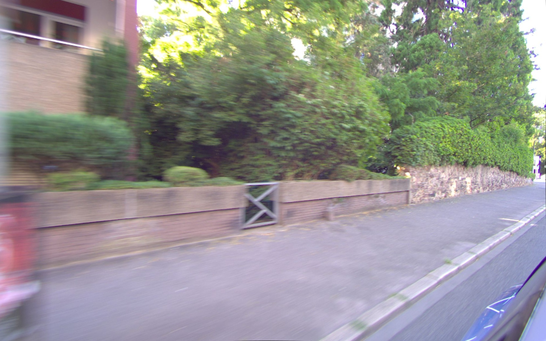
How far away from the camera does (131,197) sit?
402 cm

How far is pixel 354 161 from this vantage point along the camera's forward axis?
8415 millimetres

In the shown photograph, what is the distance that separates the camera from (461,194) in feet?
43.0

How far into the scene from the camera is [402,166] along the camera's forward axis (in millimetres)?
10084

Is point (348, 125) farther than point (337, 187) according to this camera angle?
No

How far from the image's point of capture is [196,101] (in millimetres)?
6602

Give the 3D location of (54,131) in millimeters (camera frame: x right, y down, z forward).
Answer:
(-2640, -423, 3469)

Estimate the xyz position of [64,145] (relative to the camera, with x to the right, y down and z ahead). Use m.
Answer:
(-2.52, -0.25, 3.47)

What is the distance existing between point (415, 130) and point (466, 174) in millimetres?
6163

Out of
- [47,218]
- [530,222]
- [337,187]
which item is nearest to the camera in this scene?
[47,218]

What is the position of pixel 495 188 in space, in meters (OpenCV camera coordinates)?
(13.82, 1.27, 17.27)

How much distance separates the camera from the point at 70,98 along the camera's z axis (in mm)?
4896

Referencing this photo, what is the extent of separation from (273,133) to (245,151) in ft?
3.23

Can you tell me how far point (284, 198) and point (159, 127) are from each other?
3.48 metres

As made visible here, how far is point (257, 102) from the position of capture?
6.12m

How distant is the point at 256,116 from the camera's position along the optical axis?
21.1ft

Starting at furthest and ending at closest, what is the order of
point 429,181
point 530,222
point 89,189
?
point 429,181, point 530,222, point 89,189

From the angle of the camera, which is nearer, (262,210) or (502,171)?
(262,210)

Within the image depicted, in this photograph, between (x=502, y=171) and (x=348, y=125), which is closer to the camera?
(x=348, y=125)

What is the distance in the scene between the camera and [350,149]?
7589 millimetres

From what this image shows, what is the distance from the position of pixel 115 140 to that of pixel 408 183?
897 cm

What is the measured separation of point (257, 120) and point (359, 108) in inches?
101

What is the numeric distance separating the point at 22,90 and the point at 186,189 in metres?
3.11
